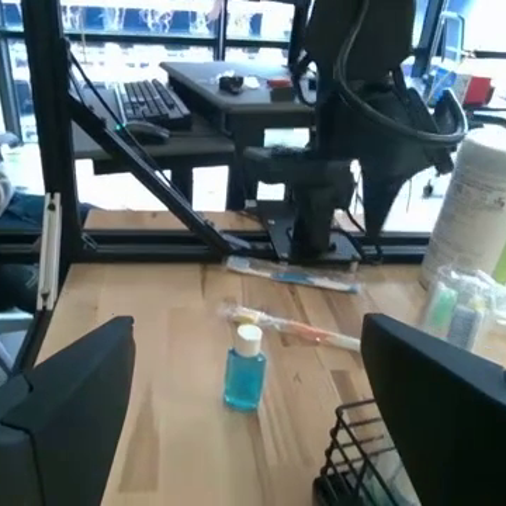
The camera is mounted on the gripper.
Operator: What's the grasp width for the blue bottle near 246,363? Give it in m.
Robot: 0.035 meters
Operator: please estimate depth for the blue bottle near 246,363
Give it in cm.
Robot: 41.0 centimeters
